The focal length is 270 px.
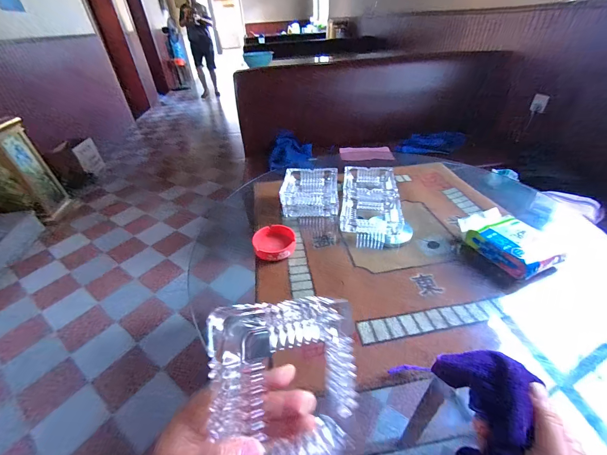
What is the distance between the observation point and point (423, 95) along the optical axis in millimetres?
1610

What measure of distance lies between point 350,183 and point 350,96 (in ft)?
3.556

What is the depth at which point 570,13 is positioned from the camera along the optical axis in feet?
4.364

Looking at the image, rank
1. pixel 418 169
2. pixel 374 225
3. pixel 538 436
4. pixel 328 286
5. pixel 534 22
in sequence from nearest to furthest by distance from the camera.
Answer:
pixel 538 436 → pixel 328 286 → pixel 374 225 → pixel 418 169 → pixel 534 22

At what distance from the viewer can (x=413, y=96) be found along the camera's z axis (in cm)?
163.1

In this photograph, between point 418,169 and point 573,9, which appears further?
point 573,9

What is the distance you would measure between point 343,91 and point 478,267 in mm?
1442

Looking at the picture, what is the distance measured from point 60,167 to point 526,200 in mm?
2981

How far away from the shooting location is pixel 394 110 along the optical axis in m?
1.644

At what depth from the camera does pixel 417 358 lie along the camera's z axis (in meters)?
0.427

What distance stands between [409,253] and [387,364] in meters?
0.293

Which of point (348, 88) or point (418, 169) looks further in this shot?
point (348, 88)

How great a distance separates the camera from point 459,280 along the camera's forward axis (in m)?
0.548

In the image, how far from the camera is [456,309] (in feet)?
1.635

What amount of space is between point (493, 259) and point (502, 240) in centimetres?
4.2

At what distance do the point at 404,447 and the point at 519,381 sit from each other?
682mm

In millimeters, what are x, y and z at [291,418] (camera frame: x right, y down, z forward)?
(-10, 169, 238)

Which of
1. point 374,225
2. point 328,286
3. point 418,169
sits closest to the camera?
point 328,286

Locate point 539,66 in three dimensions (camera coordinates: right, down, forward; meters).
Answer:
(1.277, -0.873, 1.458)

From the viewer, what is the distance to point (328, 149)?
1727 millimetres

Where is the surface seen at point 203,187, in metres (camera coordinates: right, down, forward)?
(-0.825, -0.329, 2.222)

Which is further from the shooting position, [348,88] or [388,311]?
[348,88]

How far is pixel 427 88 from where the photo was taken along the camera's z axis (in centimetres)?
161.1
